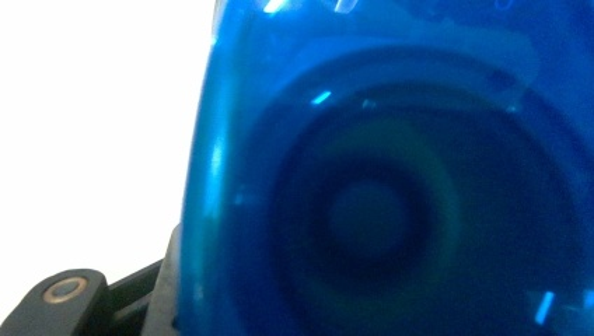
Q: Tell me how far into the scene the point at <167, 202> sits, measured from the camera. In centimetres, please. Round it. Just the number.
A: 19
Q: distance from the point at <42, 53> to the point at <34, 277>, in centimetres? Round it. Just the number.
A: 16
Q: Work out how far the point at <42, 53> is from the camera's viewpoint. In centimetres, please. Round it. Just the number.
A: 22
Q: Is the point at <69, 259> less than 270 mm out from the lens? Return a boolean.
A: true
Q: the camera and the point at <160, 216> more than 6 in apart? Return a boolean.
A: true
